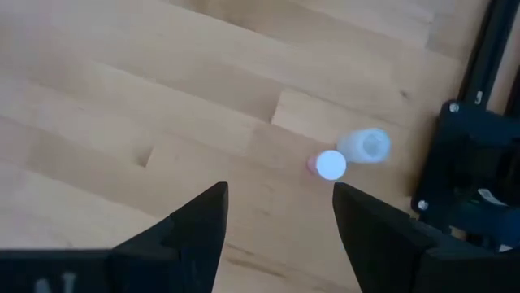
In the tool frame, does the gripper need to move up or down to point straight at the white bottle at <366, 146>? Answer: down
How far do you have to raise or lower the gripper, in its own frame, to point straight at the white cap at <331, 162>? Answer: 4.0 cm down
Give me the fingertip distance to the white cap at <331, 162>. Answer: approx. 13.5 cm
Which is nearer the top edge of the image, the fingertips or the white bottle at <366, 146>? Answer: the white bottle at <366, 146>
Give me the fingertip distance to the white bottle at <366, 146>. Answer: approx. 15.2 cm
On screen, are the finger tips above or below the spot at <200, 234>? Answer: above
